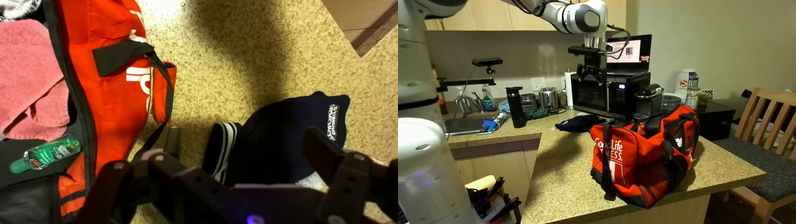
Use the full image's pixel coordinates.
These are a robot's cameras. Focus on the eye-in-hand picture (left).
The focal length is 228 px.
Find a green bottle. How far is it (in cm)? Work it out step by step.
Pixel: (53, 153)
Edges: (40, 145), (48, 166)
Size in the image = sqrt((48 - 40)**2 + (166 - 145)**2) = 22 px
Real size ~ 3.9 cm
Depth = focal length * real size / size in the image = 228 * 3.9 / 22 = 40.4 cm
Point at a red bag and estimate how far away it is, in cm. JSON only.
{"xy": [109, 102], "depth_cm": 33.0}
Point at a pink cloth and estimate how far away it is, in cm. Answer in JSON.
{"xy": [28, 74], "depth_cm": 32.5}
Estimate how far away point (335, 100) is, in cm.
44.6
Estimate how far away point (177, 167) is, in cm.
10.7
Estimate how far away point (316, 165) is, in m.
0.142
